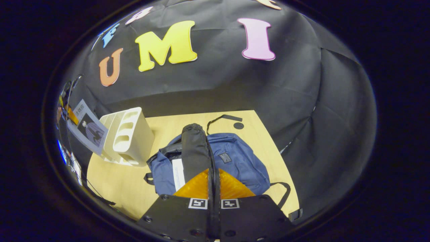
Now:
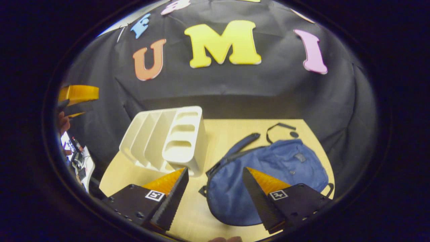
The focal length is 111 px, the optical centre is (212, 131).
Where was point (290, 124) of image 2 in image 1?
[236, 115]
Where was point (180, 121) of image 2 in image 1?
[126, 120]
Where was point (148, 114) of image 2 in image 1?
[108, 116]
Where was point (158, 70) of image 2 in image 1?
[116, 76]
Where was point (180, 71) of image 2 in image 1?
[132, 75]
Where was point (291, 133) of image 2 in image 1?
[236, 124]
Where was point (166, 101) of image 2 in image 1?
[124, 102]
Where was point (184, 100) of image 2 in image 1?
[137, 101]
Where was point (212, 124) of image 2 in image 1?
[161, 120]
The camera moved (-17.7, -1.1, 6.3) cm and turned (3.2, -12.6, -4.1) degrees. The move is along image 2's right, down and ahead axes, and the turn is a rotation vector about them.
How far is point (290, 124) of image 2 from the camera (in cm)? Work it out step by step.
Match in image 1: (236, 115)
Lens distortion: too large to triangulate
Depth by eye ≈ 56.1 cm
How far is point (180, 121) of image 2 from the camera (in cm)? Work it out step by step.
Match in image 1: (126, 120)
Lens distortion: too large to triangulate
Depth by eye ≈ 41.3 cm
